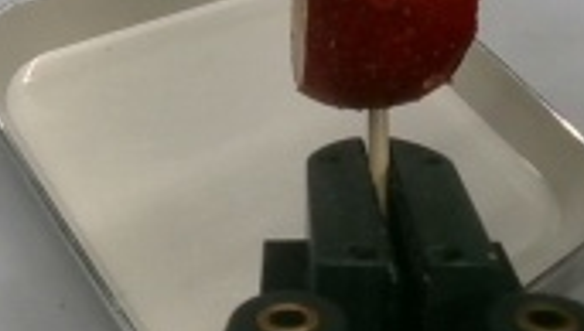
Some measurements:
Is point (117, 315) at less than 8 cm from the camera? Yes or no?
no
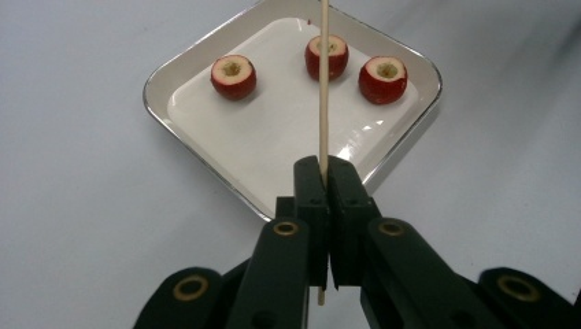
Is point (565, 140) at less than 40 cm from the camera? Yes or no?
yes
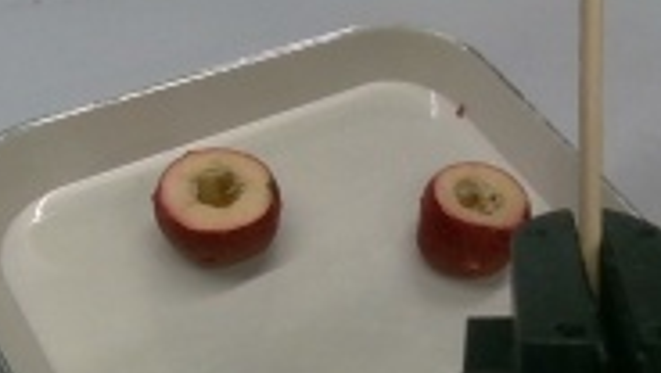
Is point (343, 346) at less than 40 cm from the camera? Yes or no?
yes
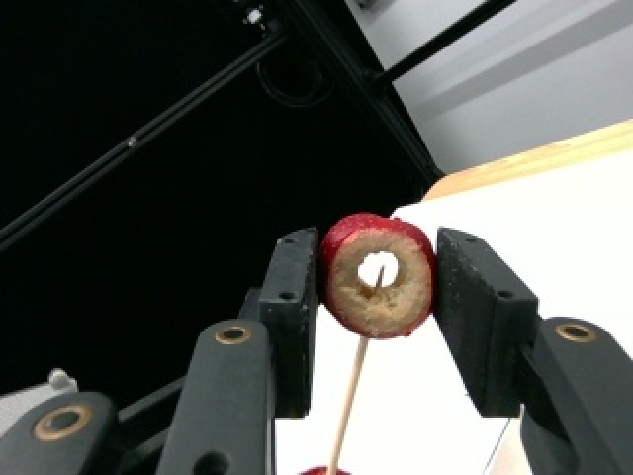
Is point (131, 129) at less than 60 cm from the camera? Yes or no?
no
